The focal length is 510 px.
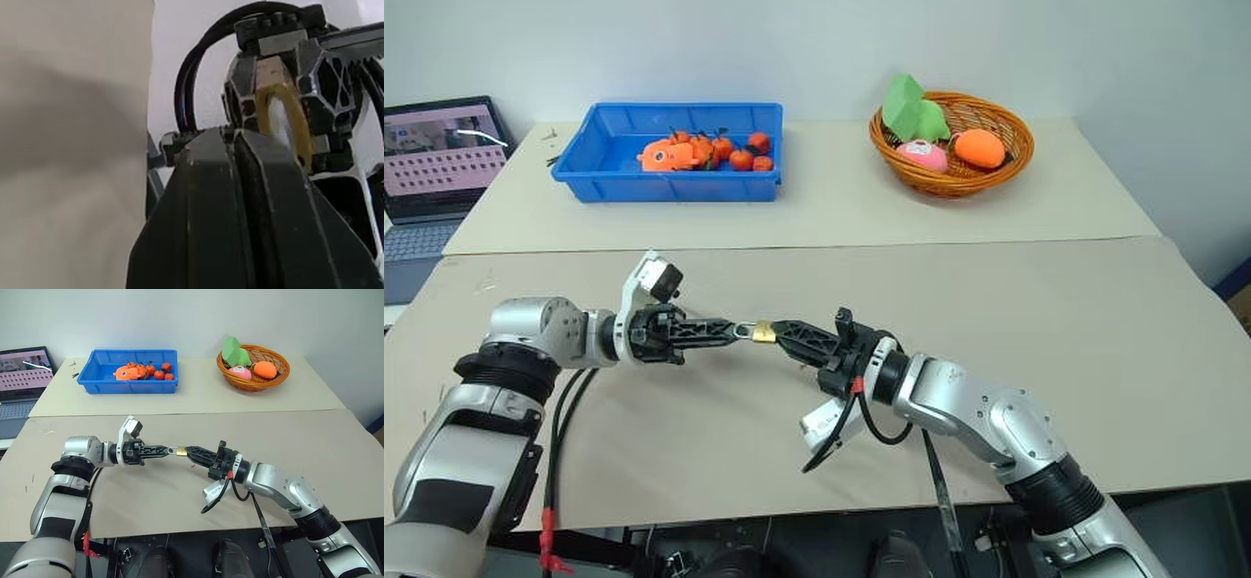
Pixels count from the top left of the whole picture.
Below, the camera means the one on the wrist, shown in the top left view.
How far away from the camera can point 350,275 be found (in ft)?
0.209

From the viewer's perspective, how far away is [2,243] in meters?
0.164

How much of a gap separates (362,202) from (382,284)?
0.131m

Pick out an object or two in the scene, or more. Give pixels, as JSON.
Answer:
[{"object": "padlock", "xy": [277, 114]}]

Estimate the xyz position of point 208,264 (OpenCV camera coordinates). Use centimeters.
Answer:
(0.2, 1.5, 6.3)

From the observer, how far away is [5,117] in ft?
0.633

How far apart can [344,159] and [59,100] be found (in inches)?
5.31

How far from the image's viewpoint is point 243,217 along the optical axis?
0.073 meters

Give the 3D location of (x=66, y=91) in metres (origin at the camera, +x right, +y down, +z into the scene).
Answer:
(-0.063, -0.027, 0.256)

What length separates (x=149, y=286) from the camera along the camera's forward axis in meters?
0.063

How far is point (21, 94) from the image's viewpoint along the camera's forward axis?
0.212 m

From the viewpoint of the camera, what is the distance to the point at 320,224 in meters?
0.069

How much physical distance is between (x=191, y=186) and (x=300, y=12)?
0.148 m

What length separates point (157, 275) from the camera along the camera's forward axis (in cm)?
6.4
